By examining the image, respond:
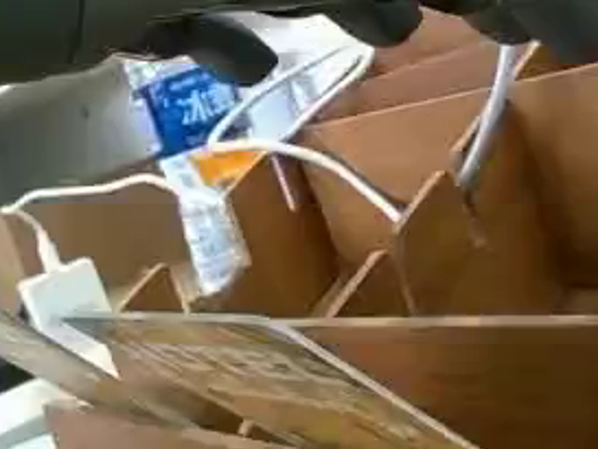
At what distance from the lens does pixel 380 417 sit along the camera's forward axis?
0.116 metres

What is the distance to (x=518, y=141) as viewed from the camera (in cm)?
22.2

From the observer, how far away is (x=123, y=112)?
1.186 metres

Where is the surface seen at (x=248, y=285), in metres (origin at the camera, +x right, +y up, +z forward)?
(-0.015, -0.019, 0.301)

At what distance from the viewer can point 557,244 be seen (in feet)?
0.746

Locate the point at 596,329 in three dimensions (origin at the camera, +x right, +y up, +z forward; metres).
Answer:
(0.043, -0.015, 0.135)

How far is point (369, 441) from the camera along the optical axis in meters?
0.135

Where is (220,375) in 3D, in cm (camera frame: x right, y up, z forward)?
(-1.1, -2.0, 13.3)

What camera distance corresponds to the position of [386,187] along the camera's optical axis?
27.9cm

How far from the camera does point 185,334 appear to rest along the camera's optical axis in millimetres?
117

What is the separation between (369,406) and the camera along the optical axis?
11.3 cm

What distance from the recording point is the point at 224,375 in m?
0.131
